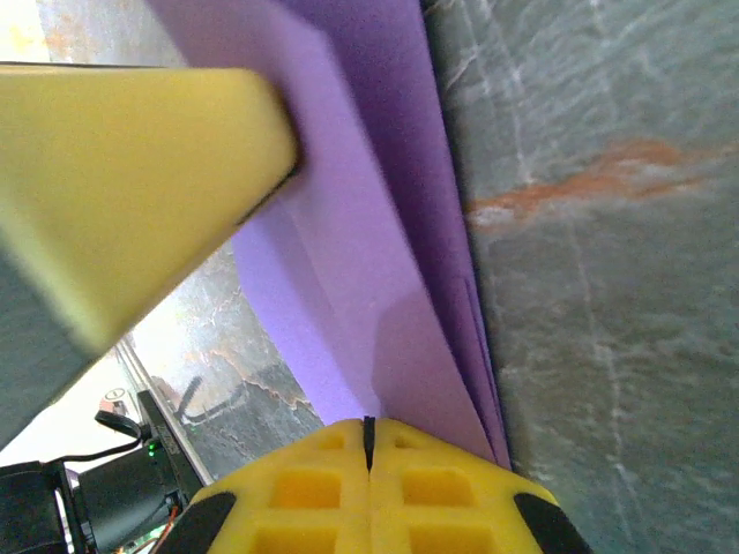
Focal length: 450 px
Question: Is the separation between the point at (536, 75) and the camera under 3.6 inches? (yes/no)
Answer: yes

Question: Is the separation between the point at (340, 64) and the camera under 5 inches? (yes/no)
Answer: yes

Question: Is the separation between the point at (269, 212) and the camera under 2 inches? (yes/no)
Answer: no

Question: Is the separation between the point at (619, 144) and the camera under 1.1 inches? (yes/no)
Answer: no

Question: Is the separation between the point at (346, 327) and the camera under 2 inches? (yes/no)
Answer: no

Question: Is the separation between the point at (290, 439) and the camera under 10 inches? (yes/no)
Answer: yes

